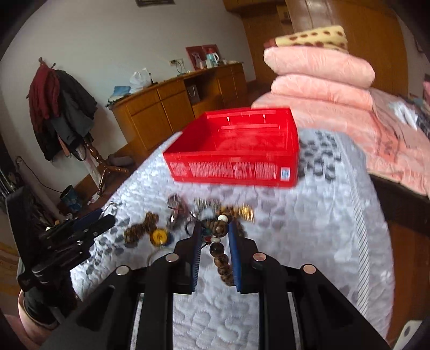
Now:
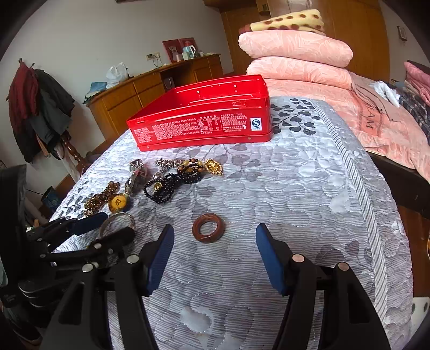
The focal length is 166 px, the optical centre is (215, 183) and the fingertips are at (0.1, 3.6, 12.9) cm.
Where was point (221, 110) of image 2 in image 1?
[256, 158]
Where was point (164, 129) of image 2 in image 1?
[201, 168]
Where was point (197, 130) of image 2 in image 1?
[232, 175]
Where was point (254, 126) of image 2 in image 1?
[283, 176]
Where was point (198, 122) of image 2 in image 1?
[233, 167]
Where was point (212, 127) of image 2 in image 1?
[245, 172]
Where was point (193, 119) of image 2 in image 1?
[229, 163]
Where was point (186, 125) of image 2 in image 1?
[221, 167]
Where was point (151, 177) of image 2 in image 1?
[189, 213]
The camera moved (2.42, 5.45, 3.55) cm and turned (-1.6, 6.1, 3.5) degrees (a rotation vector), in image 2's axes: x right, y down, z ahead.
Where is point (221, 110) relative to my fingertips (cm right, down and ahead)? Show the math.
Match in image 1: (256, 158)
Lens distortion: too large to triangulate
Depth ~ 20.8 cm
Right of the camera ~ 0.9 cm
Down from the camera ~ -9.9 cm
From the fingertips = (right, down, depth) - fingertips = (0.9, -9.9, 20.8) - (0.1, 3.6, 12.9) = (0.8, -13.5, 7.9) cm
If I closed now, would that point be between the fingertips? no
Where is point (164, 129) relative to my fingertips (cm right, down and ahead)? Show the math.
Match in image 1: (201, 168)
Lens distortion: too large to triangulate
Depth ~ 24.7 cm
Right of the camera ~ -8.1 cm
Down from the camera ~ -8.6 cm
From the fingertips = (right, down, depth) - fingertips = (-8.1, -8.6, 24.7) - (0.1, 3.6, 12.9) = (-8.2, -12.2, 11.8) cm
If I closed now, would that point be between the fingertips? no
